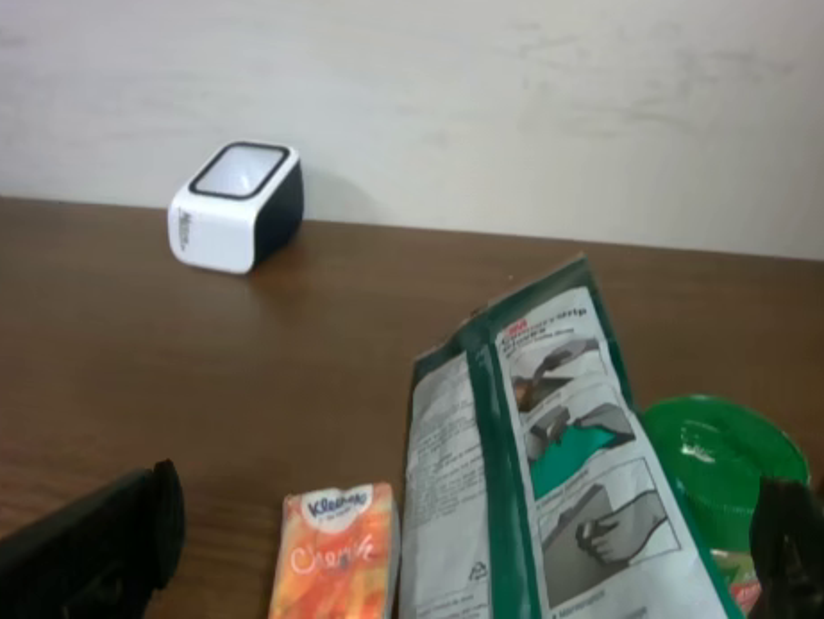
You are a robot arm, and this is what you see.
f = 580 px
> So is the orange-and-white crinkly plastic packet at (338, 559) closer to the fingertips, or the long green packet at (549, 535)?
the long green packet
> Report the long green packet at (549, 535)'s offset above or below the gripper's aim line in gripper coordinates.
down 106 mm
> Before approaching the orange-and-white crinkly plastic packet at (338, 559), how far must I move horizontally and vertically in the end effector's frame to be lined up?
left 51 mm, down 140 mm
